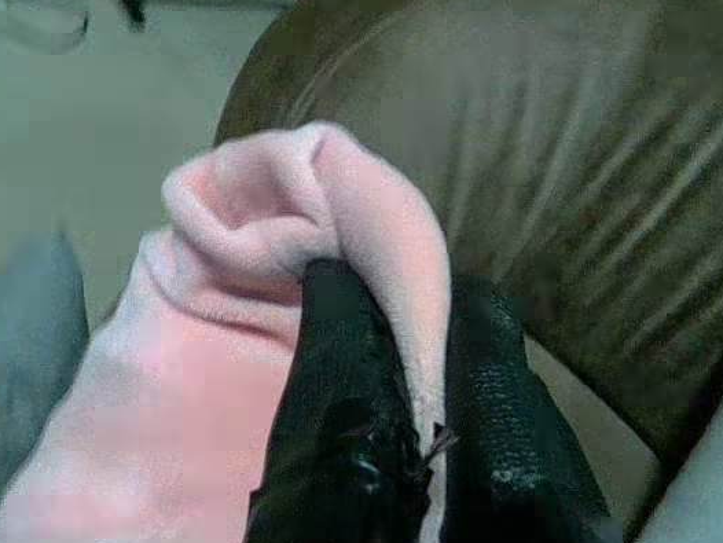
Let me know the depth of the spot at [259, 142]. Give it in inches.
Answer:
4.0
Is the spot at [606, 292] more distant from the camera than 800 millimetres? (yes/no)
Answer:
no
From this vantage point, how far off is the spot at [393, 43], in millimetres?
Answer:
423
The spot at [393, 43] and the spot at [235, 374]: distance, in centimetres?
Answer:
37.1
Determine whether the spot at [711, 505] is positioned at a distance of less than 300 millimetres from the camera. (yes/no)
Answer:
no
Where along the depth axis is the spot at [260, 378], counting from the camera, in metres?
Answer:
0.113
